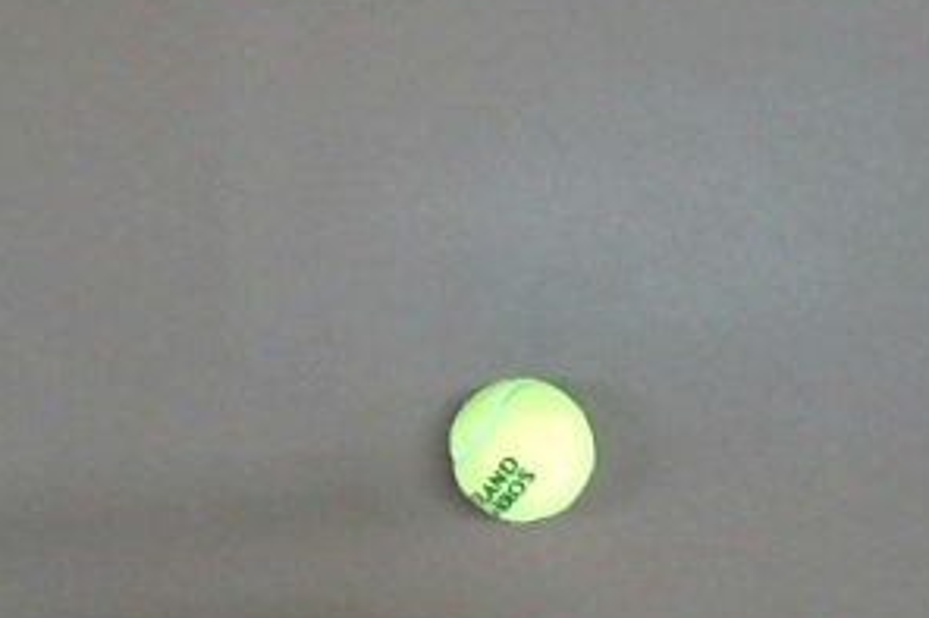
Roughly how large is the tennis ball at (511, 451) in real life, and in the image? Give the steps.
True size: about 6.7 cm
Endpoints: (450, 451), (594, 451)
Apparent size = 594 - 450 = 144 px
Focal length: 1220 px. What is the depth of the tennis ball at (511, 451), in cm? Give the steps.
Depth = focal length * true size / apparent size = 1220 * 6.7 / 144 = 56.8 cm
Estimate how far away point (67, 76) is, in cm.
60.3
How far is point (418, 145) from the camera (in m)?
0.603
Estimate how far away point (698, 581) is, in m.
0.609
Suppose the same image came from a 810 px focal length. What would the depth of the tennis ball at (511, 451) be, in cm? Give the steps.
Depth = focal length * true size / apparent size = 810 * 6.7 / 144 = 37.7 cm
